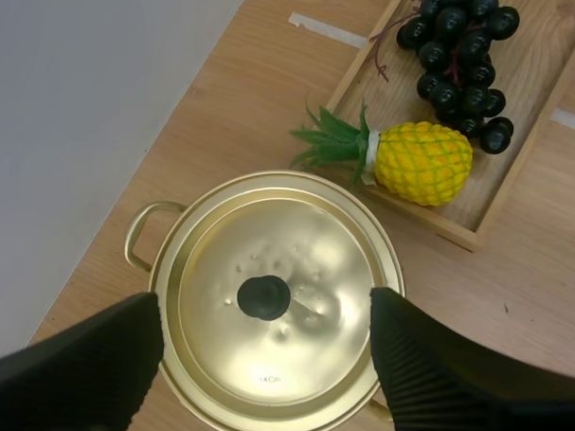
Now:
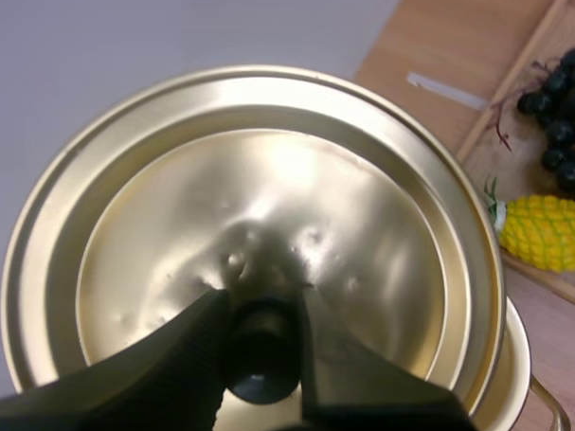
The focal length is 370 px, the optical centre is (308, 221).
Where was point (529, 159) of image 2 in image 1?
[409, 95]
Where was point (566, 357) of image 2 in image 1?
[451, 302]
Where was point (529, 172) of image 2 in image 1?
[409, 108]
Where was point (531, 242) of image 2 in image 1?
[403, 169]
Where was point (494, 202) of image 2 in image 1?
[365, 129]
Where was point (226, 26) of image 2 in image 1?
out of view
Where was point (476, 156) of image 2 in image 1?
[357, 95]
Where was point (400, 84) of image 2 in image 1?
[281, 25]
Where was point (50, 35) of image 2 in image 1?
out of view
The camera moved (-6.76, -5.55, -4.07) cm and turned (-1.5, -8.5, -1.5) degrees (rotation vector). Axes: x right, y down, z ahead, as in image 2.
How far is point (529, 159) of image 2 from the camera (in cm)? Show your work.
Same point in image 1: (409, 95)
Lens distortion: small
Corrected for the turn = (409, 95) rotated by (1.5, 8.5, 1.5) degrees = (476, 80)
Parallax in y = 80 − 159 = -79 px
Pixels from centre = 80 − 221 = -141 px
Depth = (focal length × move down − pixels from centre × move ahead) / parallax = (370 × (-5.55) − (-141) × (-4.07)) / (-79) = (-2053.5 − 573.87) / (-79) = -2627.37 / (-79) = 33.3 cm
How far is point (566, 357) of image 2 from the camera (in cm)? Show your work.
Same point in image 1: (451, 302)
Lens distortion: small
Corrected for the turn = (451, 302) rotated by (1.5, 8.5, 1.5) degrees = (515, 302)
Parallax in y = 302 − 357 = -55 px
Pixels from centre = 302 − 221 = 81 px
Depth = (focal length × move down − pixels from centre × move ahead) / parallax = (370 × (-5.55) − 81 × (-4.07)) / (-55) = (-2053.5 − (-329.67)) / (-55) = -1723.83 / (-55) = 31.3 cm
